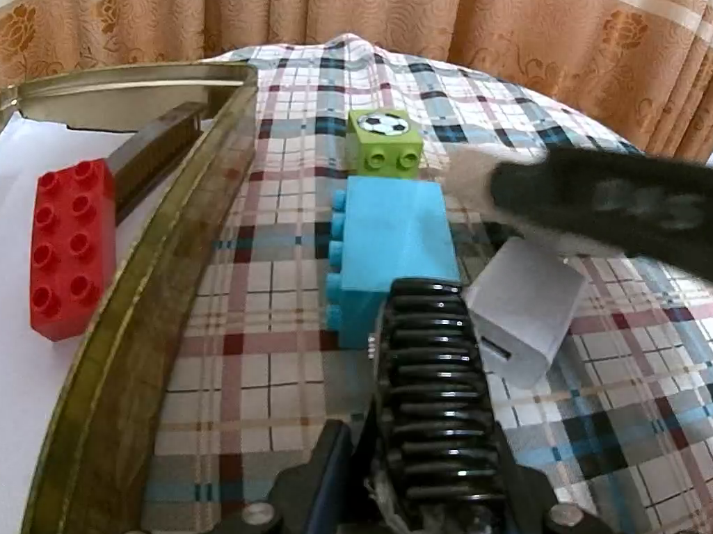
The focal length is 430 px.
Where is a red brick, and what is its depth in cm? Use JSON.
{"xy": [74, 247], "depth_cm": 10.9}
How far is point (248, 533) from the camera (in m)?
0.07
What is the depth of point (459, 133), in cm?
26.5
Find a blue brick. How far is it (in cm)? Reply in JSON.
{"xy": [395, 240], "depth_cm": 14.2}
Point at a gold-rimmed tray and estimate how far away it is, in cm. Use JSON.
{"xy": [110, 353], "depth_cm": 8.3}
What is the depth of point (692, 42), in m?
0.46
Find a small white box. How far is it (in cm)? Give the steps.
Position in the image: (524, 310)
Edges: (474, 279), (564, 339)
Apparent size = √((564 − 474)² + (339 − 279)²) = 108 px
Actual size ≈ 3.8 cm
Distance from the camera = focal length × actual size ÷ apparent size = 430 × 3.8 ÷ 108 = 15.1 cm
